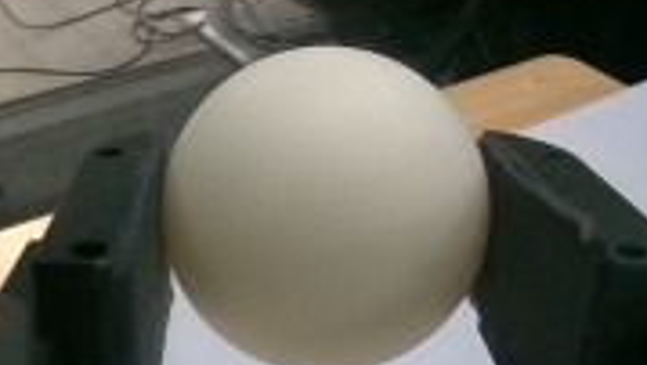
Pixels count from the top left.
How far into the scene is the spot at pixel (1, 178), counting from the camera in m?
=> 1.66
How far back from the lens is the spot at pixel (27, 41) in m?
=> 2.21
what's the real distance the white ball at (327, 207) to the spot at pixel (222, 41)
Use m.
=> 2.19
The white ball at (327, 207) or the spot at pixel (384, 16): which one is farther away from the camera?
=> spot at pixel (384, 16)
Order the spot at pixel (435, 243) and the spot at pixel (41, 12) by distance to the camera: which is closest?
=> spot at pixel (435, 243)
